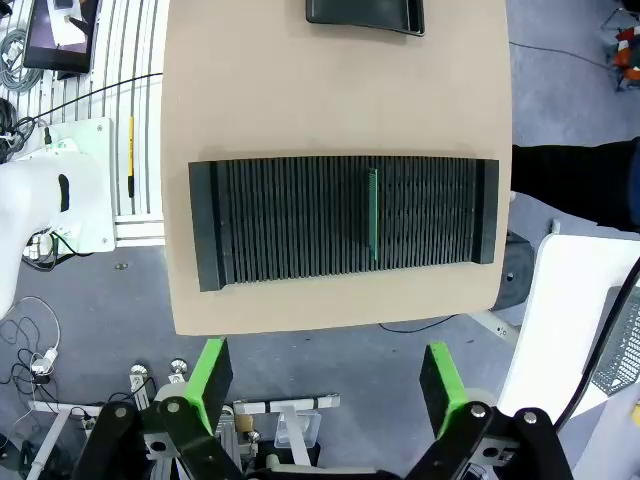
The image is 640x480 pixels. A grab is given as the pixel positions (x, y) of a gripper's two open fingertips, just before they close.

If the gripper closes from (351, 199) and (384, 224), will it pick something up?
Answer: Yes

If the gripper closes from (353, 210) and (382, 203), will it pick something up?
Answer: Yes

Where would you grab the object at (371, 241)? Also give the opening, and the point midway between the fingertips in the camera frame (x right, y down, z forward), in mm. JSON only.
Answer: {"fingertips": [[352, 217], [383, 212]], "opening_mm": 48, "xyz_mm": [71, -50, 516]}

